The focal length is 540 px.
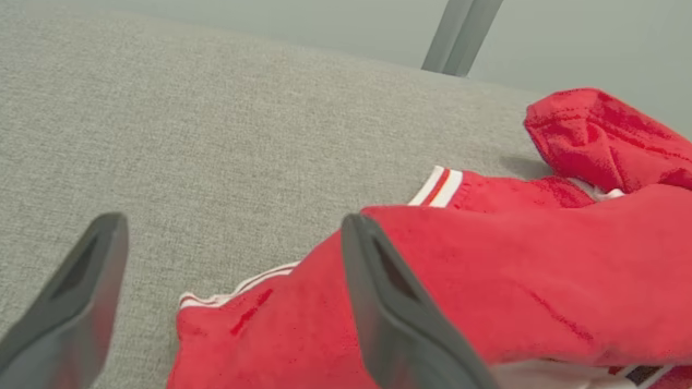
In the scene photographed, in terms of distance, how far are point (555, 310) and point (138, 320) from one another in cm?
13.0

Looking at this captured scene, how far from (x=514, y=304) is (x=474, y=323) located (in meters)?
0.014

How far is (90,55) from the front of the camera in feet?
0.995

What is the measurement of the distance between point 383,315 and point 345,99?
0.269 meters

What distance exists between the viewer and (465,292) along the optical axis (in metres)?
0.165

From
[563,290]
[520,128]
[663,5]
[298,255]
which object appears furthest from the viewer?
[663,5]

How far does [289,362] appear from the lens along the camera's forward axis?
0.459 feet

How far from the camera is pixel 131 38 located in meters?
0.337

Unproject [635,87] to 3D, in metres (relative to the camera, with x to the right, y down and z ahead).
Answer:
(0.372, -0.140, 0.796)

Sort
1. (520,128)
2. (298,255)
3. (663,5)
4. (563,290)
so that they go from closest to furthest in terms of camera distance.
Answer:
1. (563,290)
2. (298,255)
3. (520,128)
4. (663,5)

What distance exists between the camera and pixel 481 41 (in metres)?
0.745

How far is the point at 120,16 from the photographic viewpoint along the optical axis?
358 mm

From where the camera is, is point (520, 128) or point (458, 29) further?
point (458, 29)

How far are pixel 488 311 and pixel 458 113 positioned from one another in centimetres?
22.4

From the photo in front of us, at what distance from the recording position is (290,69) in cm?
36.1

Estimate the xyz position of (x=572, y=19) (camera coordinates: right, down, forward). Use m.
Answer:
(0.270, -0.214, 0.726)

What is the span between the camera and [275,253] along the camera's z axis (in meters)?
0.220

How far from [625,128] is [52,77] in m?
0.308

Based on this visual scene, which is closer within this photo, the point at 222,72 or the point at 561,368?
the point at 561,368

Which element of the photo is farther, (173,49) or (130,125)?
(173,49)

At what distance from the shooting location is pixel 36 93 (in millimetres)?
258

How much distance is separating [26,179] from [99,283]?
6.28 inches

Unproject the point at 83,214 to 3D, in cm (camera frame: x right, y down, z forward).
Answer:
(-10.6, 0.8, 20.2)
